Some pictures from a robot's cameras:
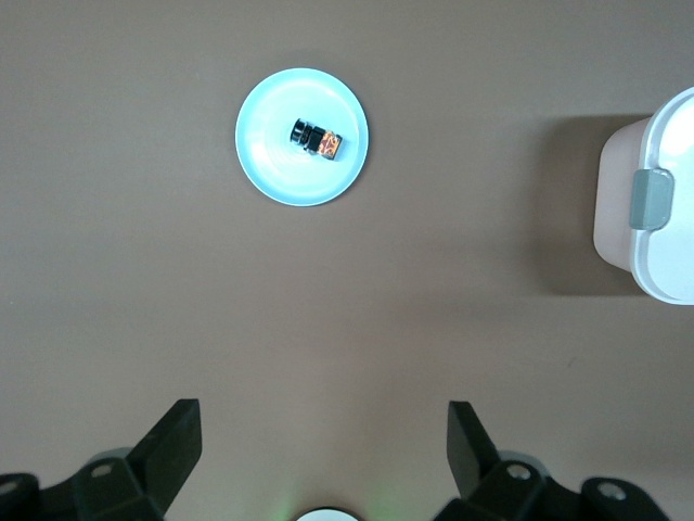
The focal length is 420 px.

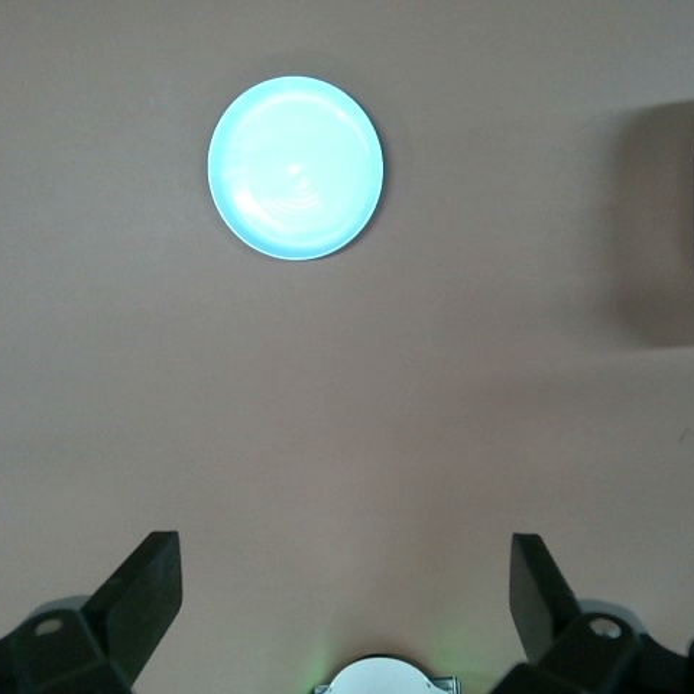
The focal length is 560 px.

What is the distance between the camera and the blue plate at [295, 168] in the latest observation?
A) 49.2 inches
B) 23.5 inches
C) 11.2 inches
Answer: B
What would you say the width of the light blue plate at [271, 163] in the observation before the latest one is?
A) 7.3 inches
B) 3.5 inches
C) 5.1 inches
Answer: A
